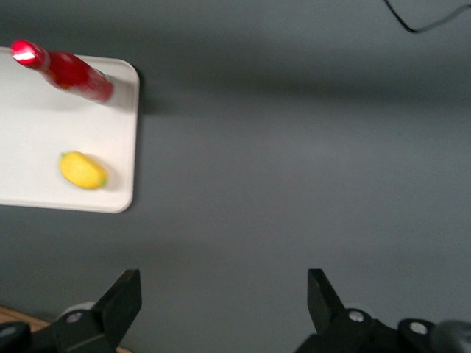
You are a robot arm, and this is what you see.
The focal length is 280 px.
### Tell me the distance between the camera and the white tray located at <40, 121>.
49.3 cm.

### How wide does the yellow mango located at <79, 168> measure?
5.1 cm.

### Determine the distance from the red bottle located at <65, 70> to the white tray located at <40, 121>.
19.2 cm.

